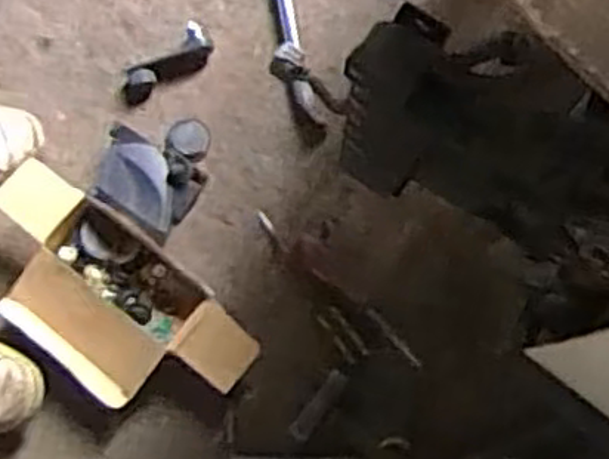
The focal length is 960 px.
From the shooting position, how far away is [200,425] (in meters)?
1.015

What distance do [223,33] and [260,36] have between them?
43 millimetres

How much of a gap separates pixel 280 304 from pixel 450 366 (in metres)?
0.194

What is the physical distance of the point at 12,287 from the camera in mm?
998

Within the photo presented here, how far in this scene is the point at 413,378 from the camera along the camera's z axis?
3.362 feet

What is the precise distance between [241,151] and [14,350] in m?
0.330

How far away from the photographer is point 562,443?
1007 mm

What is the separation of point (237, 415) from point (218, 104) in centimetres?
35.3

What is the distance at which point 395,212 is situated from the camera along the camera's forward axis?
3.519 feet

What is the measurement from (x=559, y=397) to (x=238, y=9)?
1.857 feet

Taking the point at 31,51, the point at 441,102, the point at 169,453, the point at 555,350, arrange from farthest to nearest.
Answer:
the point at 31,51 → the point at 169,453 → the point at 555,350 → the point at 441,102

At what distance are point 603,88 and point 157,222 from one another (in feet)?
2.608

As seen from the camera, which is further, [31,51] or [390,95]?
[31,51]

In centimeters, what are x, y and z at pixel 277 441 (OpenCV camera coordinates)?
(-2.9, 22.3, 100.7)

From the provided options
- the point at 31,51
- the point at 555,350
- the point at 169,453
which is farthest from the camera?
the point at 31,51

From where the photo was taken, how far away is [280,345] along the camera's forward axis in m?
1.037

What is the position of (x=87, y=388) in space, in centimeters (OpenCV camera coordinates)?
(-22.8, 16.8, 100.7)

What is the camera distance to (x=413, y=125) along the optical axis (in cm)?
48.7

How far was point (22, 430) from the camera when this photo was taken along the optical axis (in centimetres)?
99.2

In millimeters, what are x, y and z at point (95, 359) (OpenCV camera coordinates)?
(-219, 135, 999)

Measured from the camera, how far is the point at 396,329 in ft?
3.406

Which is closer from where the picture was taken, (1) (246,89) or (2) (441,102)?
(2) (441,102)

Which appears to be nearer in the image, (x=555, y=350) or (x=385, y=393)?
(x=555, y=350)
